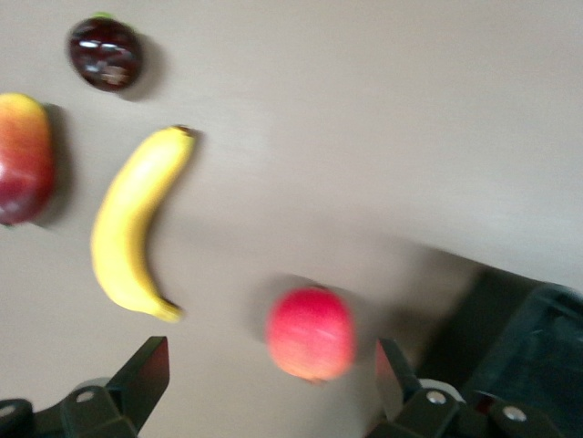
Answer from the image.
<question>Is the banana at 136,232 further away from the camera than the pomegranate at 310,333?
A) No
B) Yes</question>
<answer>B</answer>
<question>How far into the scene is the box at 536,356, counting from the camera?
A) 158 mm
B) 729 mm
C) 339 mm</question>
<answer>C</answer>
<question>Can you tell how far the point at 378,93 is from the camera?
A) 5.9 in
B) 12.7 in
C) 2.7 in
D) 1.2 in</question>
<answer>B</answer>
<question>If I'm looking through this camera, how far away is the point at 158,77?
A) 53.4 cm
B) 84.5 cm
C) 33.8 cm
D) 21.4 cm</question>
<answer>C</answer>
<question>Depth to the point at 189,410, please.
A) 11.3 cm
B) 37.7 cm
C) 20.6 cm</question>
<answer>B</answer>
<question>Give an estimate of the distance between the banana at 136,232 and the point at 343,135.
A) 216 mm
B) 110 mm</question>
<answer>A</answer>
